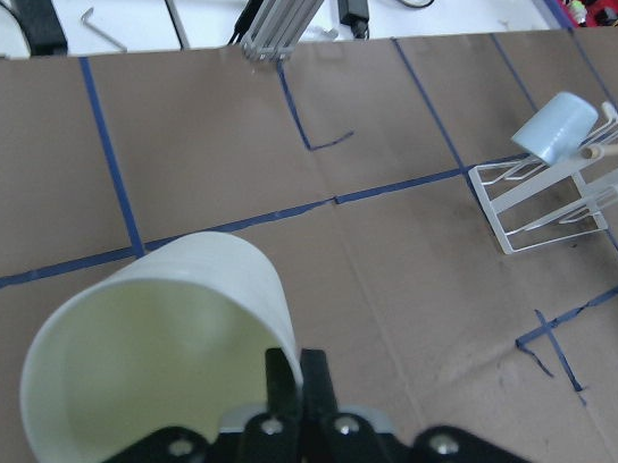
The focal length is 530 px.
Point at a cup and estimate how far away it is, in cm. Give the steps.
Location: (558, 128)
Endpoints: (533, 154), (586, 102)
Span in the image = √((586 - 533)² + (154 - 102)²) = 74 px
Actual span ≈ 9.5 cm
Depth = focal length · actual span / span in the image = 530 · 9.5 / 74 = 68.0 cm
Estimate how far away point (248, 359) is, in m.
0.202
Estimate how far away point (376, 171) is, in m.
0.712
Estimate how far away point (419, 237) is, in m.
0.686
